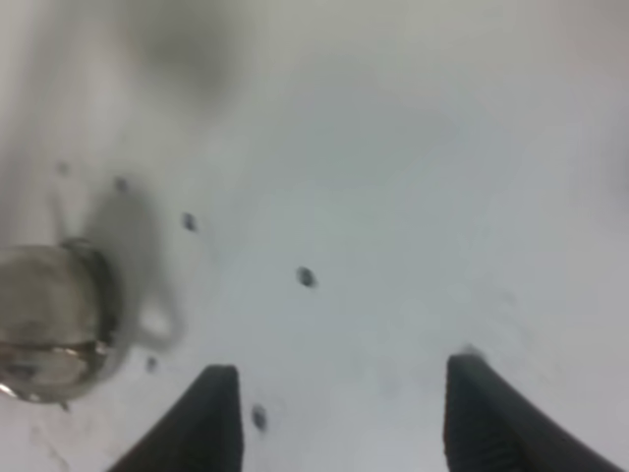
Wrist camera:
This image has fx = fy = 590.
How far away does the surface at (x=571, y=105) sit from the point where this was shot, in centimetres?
22.9 centimetres
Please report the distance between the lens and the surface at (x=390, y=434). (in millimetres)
260 millimetres
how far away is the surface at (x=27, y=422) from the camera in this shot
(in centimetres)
43.4 centimetres
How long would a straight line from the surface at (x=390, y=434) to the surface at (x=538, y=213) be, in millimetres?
113 millimetres
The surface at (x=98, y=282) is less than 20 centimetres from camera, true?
no
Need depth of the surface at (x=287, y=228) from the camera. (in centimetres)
30.7 centimetres
